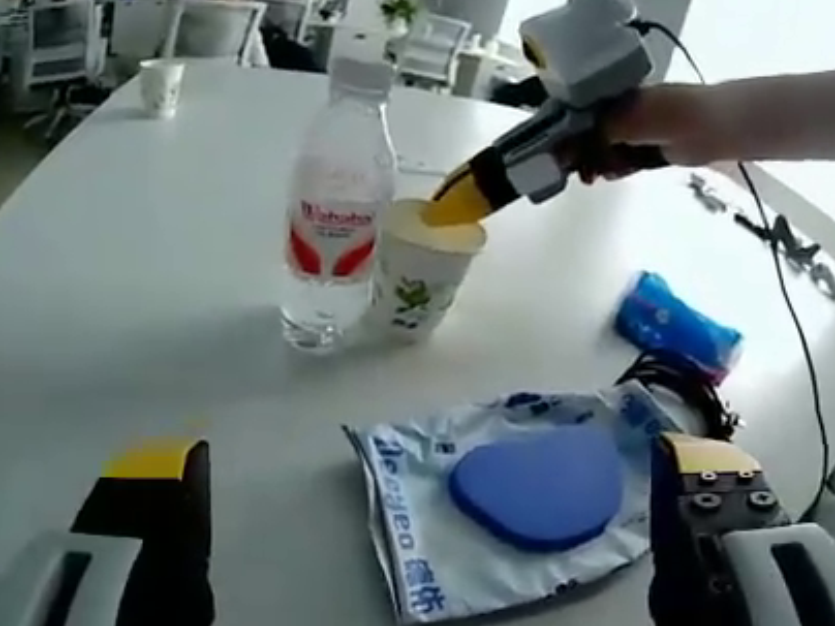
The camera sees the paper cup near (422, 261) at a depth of 259 mm.
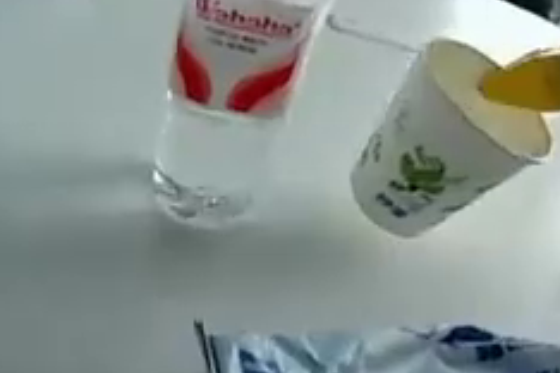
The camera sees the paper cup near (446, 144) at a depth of 204 mm.
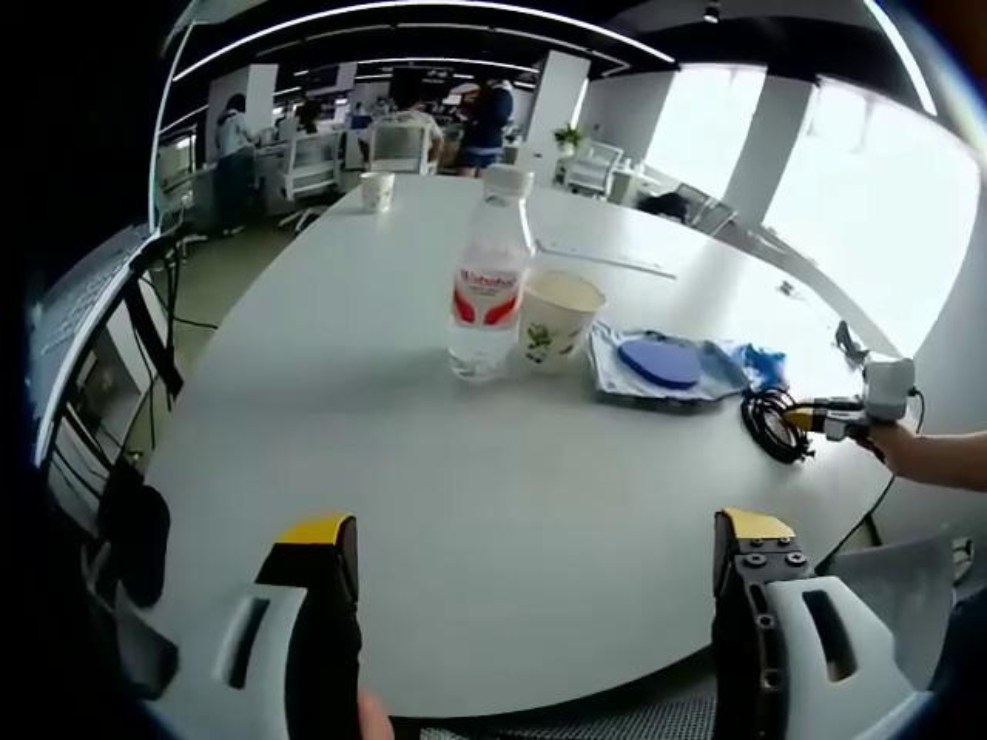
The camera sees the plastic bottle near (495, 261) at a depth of 205 mm.
